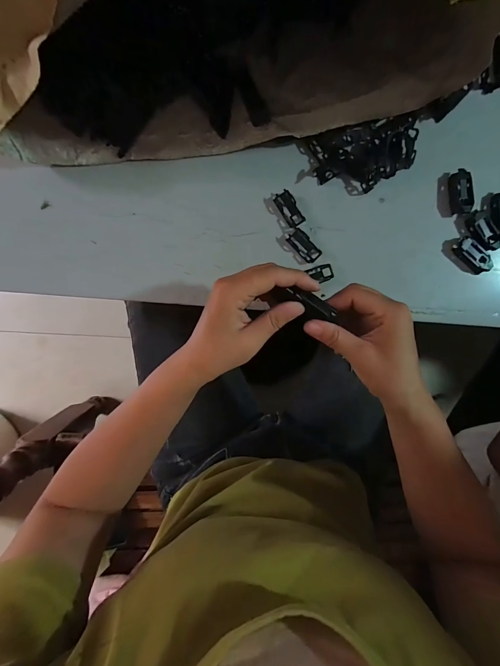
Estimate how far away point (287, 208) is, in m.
0.334
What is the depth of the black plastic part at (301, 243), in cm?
34.5
